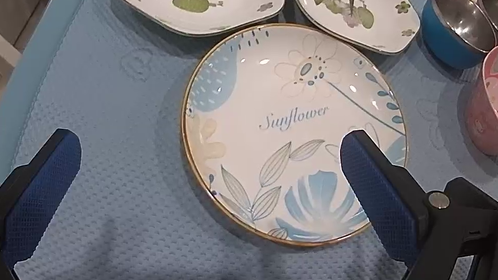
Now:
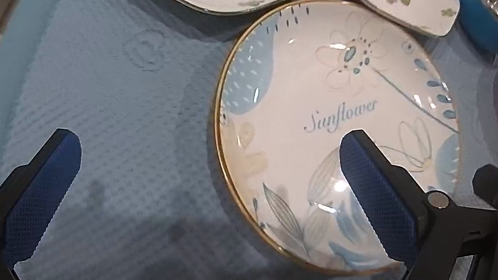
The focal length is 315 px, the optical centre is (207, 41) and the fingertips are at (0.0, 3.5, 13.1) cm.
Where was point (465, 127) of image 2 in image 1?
[422, 134]
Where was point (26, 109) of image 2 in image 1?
[39, 113]
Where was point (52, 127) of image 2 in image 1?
[55, 128]
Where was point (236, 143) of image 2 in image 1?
[199, 132]
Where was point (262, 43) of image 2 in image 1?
[227, 59]
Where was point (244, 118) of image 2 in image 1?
[209, 115]
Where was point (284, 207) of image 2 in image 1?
[238, 185]
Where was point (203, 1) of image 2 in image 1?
[184, 26]
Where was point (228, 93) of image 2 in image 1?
[195, 94]
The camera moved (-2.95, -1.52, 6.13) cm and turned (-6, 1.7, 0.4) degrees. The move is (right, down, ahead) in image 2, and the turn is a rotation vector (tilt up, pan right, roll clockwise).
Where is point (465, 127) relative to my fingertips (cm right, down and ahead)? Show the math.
Match in image 1: (422, 134)
Lens distortion: too large to triangulate
Depth by eye ≈ 21.9 cm
Right of the camera ≈ 24.8 cm
Down from the camera ≈ 8.3 cm
From the fingertips = (right, down, depth) - fingertips = (24.8, 8.3, 21.9) - (0.0, 3.5, 13.1) = (24.8, 4.8, 8.8) cm
Between the fingers? no
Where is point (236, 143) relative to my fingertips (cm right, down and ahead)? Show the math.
Match in image 1: (199, 132)
Lens distortion: small
Without the rotation = (199, 132) rotated by (6, -1.7, -0.4) degrees = (190, 97)
Parallax in x = 190 - 236 = -46 px
Pixels from centre = 190 - 207 = -17 px
Depth = (focal length · move right - pixels from centre · move ahead) / parallax = (315 · (-2.95) - (-17) · 6.13) / (-46) = (-929.25 - (-104.21)) / (-46) = -825.04 / (-46) = 17.9 cm
Right of the camera ≈ 1.7 cm
Down from the camera ≈ 6.0 cm
From the fingertips = (right, down, depth) - fingertips = (1.7, 6.0, 17.9) - (0.0, 3.5, 13.1) = (1.7, 2.5, 4.8) cm
Between the fingers? no
